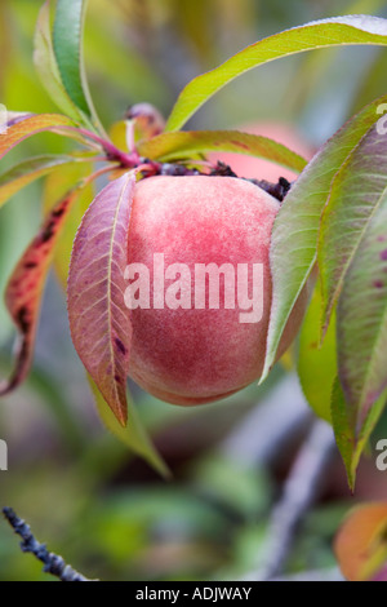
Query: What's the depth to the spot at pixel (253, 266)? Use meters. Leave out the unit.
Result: 0.316
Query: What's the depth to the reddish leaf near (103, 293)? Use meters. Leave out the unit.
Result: 0.308
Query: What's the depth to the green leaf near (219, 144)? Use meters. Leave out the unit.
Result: 0.346
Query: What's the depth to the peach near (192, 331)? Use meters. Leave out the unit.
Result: 0.314
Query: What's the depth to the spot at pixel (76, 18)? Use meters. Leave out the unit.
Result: 0.361
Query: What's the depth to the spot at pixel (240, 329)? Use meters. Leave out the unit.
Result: 0.316
